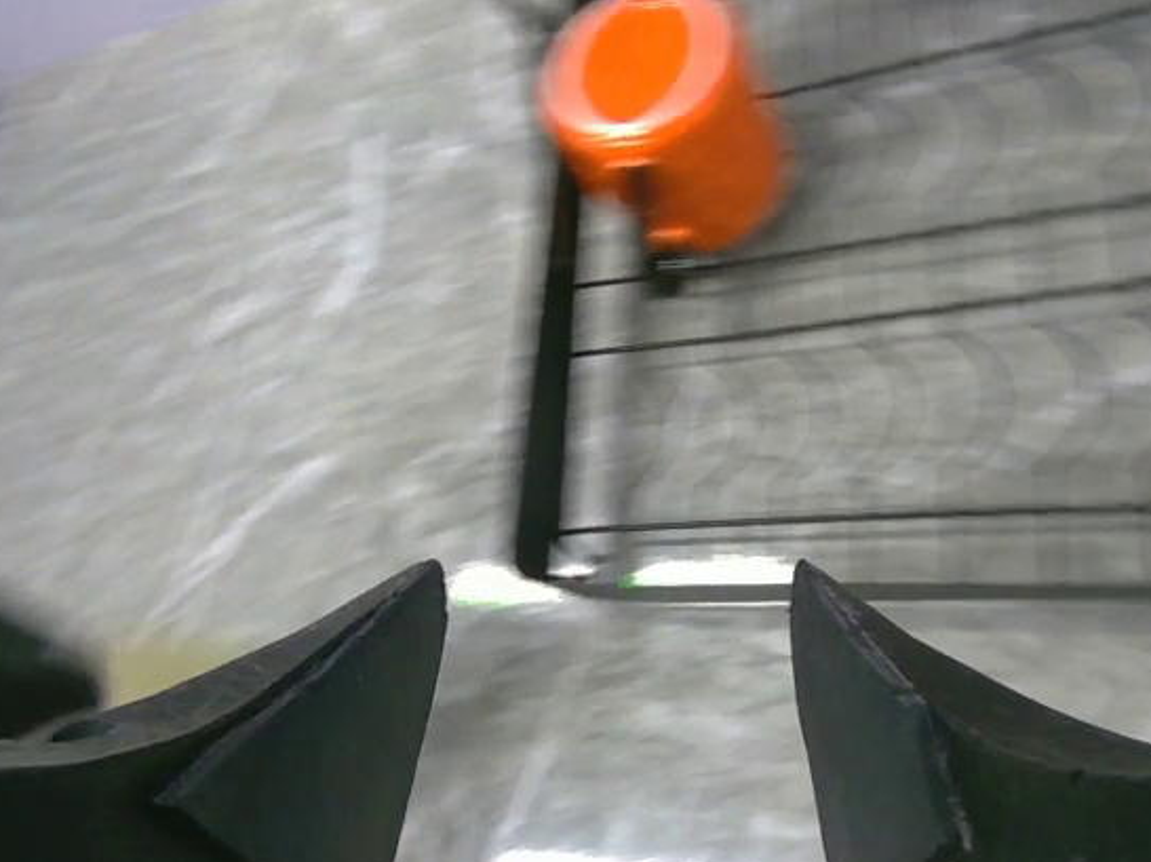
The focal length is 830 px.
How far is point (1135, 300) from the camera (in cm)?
34.5
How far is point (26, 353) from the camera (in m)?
0.646
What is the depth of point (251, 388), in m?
0.537
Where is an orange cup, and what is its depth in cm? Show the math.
Pixel: (660, 123)
Edges: (568, 161), (755, 88)
Apparent size = √((755 - 568)² + (161 - 88)²) = 201 px
True size ≈ 8.3 cm
Distance = focal length · true size / apparent size = 830 · 8.3 / 201 = 34.3 cm
